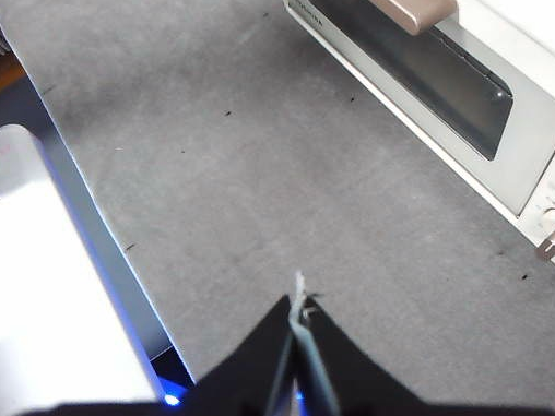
The distance from the oven at 552,61 to the surface at 294,63 is 12 inches.
The surface at 205,79 is at a depth of 20 inches.
The range from the camera to the surface at 219,203 is 17 inches.
Out of the surface at 517,341 and the oven at 552,61, the one further from the camera is the surface at 517,341.
